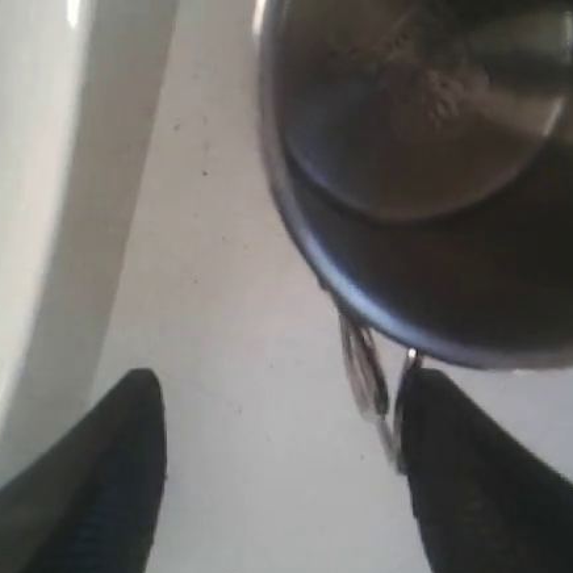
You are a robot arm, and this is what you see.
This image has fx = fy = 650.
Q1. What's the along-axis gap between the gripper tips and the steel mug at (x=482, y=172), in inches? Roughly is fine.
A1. About 2 in, forward only.

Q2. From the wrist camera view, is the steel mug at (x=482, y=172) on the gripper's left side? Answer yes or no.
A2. No.

